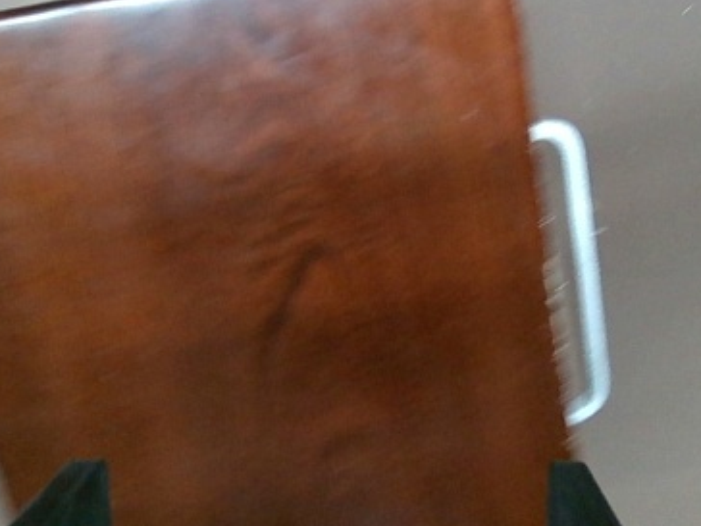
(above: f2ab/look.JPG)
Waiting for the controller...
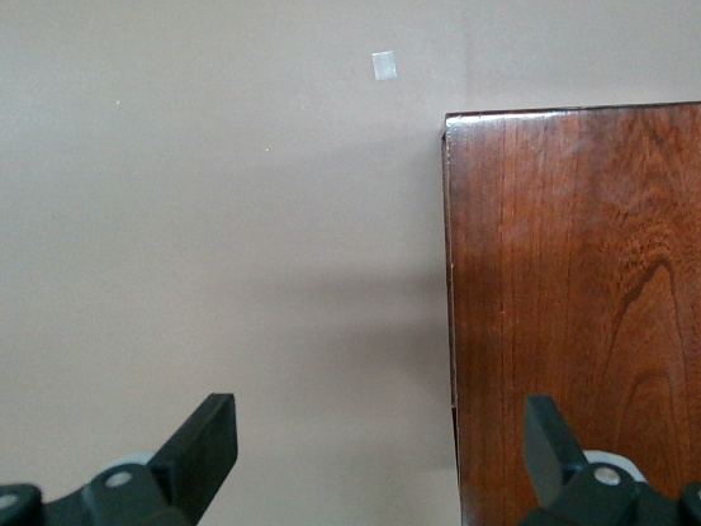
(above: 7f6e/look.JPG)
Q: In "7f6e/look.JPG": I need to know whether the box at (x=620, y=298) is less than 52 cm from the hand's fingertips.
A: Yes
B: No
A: A
